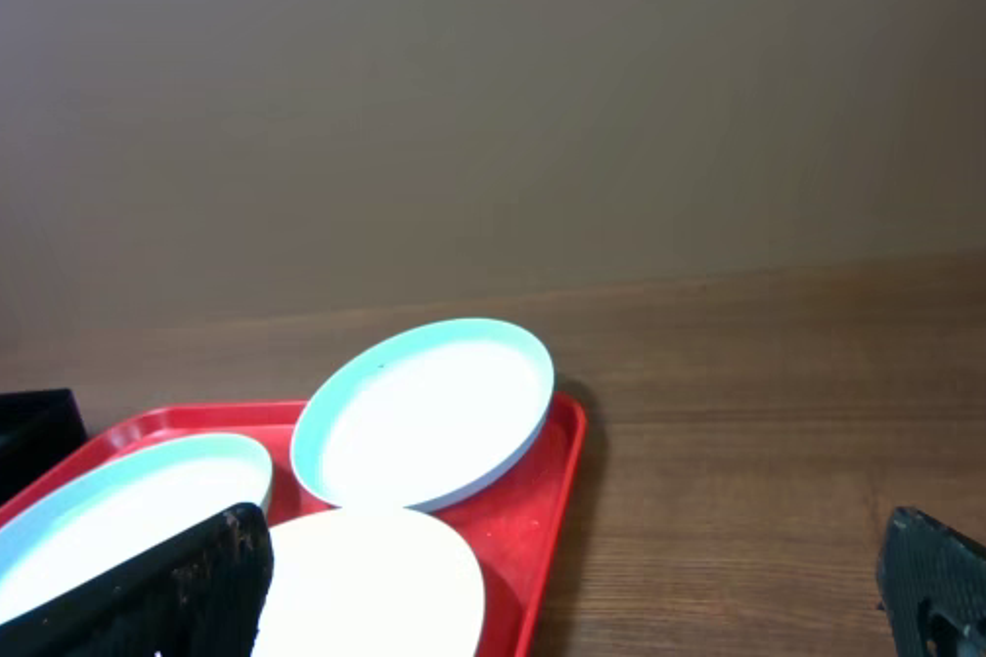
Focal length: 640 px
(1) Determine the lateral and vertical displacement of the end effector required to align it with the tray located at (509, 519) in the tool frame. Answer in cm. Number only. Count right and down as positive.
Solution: -3.9, 19.1
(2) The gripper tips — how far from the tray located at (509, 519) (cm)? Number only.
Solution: 28.3
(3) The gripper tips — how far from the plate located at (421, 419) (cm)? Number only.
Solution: 38.2
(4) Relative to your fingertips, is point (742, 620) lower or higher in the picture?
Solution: lower
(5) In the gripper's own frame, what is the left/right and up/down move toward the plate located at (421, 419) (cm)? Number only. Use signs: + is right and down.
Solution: -11.3, 19.5
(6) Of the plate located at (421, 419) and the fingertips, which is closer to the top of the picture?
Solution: the plate located at (421, 419)
